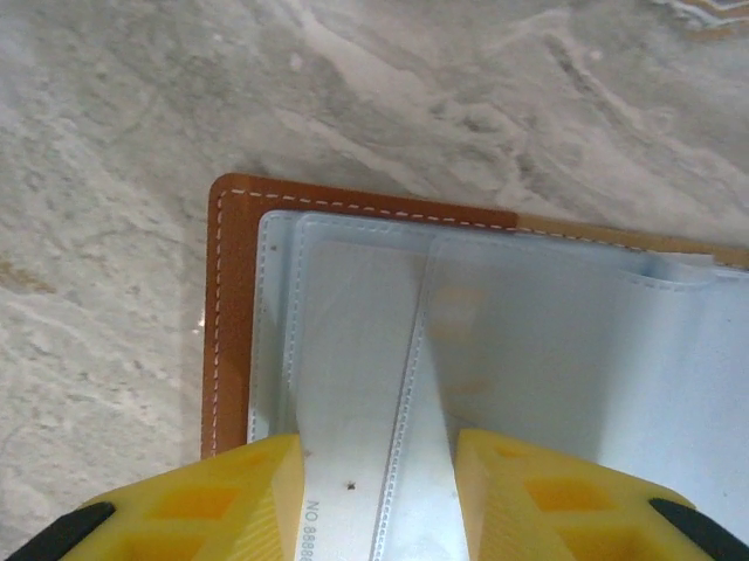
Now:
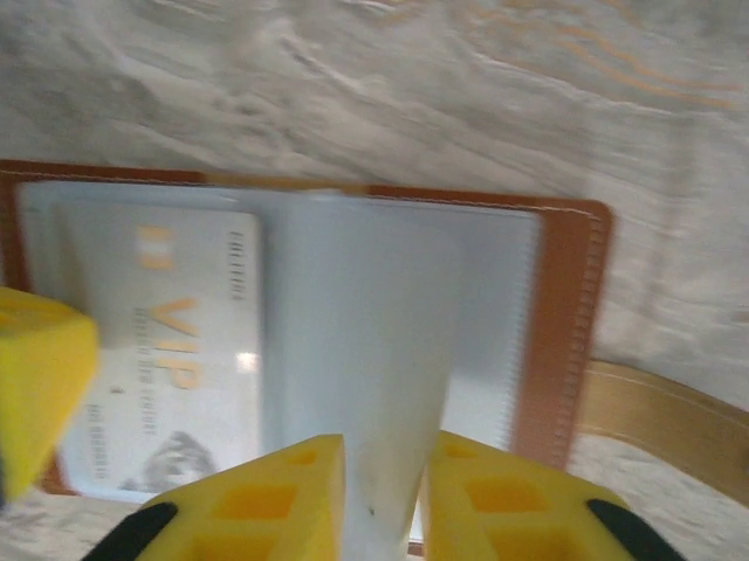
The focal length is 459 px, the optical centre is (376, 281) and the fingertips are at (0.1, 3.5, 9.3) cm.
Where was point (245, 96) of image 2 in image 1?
[478, 106]
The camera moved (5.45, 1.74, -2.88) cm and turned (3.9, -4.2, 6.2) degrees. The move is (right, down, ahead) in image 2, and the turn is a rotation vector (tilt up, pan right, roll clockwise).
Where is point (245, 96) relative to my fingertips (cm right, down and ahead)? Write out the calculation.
In image 1: (478, 106)
Lens distortion: small
Without the rotation = (478, 106) rotated by (-3.9, 4.2, -6.2) degrees = (493, 127)
Disparity in x = 493 - 245 = 248 px
Pixels from centre = 493 - 376 = 117 px
Depth = (focal length * move right - pixels from centre * move ahead) / disparity = (459 * 5.45 - 117 * (-2.88)) / 248 = (2501.55 - (-336.96)) / 248 = 2838.51 / 248 = 11.4 cm
Right of the camera = (x - centre x) * depth / focal length = (245 - 376) * 11.4 / 459 = -3.3 cm
Down from the camera = (y - centre y) * depth / focal length = (96 - 281) * 11.4 / 459 = -4.6 cm
Offset = (right, down, depth) - fingertips = (-3.3, -4.6, 11.4) - (0.1, 3.5, 9.3) = (-3.4, -8.1, 2.1) cm
Between the fingers? no
